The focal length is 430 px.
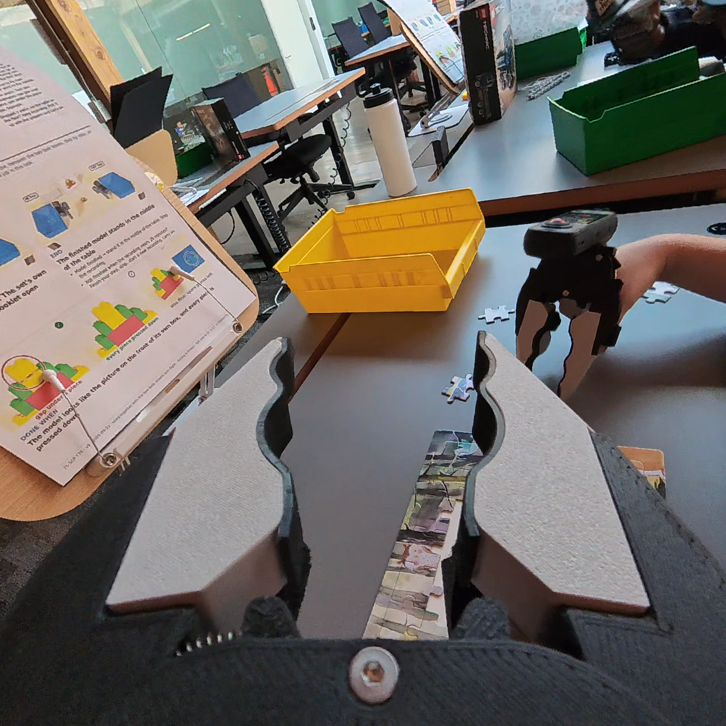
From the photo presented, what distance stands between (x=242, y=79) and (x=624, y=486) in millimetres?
3839

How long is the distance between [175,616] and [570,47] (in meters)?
1.807

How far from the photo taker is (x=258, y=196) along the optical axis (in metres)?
2.359

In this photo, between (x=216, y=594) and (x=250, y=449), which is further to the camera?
(x=250, y=449)

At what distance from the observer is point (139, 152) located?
1.794 meters

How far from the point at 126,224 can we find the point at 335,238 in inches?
17.19

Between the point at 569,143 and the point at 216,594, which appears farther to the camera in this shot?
the point at 569,143

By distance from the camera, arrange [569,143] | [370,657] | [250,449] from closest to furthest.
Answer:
[370,657], [250,449], [569,143]

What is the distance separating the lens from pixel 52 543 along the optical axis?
5.331 feet

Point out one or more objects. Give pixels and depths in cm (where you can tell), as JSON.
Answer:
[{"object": "wooden stand", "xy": [15, 492], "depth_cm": 36.3}, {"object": "yellow bin", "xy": [384, 253]}]

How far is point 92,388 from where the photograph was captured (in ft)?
1.349

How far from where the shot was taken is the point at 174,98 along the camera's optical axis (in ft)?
15.525

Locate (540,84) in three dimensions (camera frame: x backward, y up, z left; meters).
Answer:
(-1.339, 0.864, -0.558)

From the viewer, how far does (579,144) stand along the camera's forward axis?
2.502ft

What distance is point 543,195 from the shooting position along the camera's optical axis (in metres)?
0.790

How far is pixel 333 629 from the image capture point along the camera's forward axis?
1.147 feet

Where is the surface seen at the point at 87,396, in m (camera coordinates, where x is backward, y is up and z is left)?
(-0.406, -0.032, 0.251)

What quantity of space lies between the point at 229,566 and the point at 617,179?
879 mm
